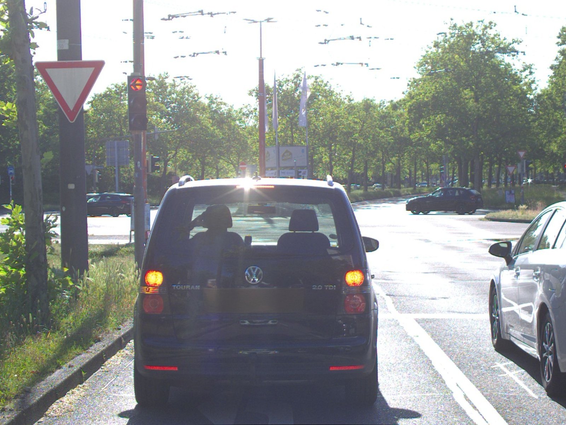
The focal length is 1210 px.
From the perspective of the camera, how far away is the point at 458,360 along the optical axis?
36.5 feet

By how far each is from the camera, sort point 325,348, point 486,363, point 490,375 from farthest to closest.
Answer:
point 486,363, point 490,375, point 325,348

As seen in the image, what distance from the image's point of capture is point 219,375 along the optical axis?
7934 mm

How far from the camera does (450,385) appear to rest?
965cm

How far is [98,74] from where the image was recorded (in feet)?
47.6

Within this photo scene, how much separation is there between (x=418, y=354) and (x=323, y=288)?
375 centimetres

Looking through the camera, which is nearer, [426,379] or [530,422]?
[530,422]

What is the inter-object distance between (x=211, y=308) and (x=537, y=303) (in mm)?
3058

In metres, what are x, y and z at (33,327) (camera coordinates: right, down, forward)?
(-2.41, 1.10, 11.74)

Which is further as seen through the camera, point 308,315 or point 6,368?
point 6,368

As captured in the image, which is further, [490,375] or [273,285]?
[490,375]

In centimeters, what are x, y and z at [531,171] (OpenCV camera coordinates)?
(1535, -249, 7471)

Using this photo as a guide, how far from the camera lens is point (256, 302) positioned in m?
8.01

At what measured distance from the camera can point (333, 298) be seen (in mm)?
7966

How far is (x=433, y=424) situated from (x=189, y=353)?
1.68m

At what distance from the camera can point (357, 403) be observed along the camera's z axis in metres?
8.24

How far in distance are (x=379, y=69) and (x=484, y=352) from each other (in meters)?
27.8

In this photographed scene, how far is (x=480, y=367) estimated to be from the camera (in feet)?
34.9

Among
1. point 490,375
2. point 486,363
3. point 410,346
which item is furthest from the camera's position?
point 410,346

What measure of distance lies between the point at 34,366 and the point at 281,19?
234 ft

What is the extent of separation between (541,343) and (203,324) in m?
3.19

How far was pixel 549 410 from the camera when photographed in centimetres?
849

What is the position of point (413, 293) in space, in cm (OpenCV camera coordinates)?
(201, 124, 1863)
